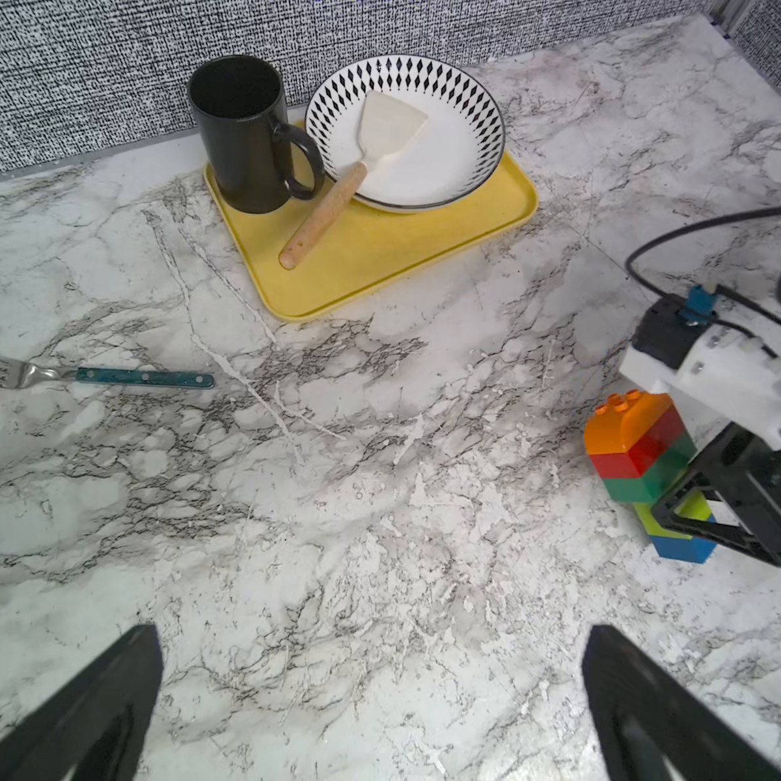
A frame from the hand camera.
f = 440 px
the yellow plastic tray at x=401, y=262 less than 200 millimetres from the end effector fingertips
Write 1 for yes and 0 for no.
0
left/right distance from the fingertips to the teal handle at x=131, y=377
(Unit: mm) Roughly is fine.
194 to the left
Robot, how far are your fingertips from the black mug at x=243, y=136 in mm? Roughly is fine.
386
the depth at the teal handle at x=131, y=377 in mm? Roughly is fine.
366
